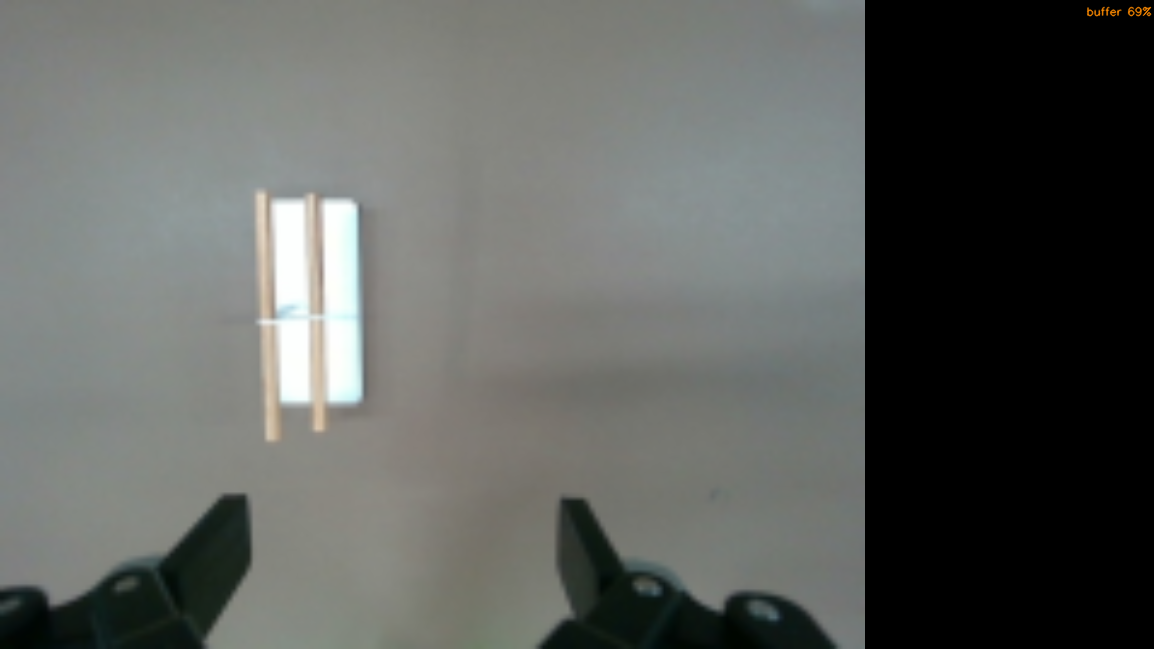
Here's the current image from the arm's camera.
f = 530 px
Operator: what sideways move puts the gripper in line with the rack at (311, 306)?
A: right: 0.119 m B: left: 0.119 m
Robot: B
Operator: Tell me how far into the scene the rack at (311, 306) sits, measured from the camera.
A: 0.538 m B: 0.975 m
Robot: A
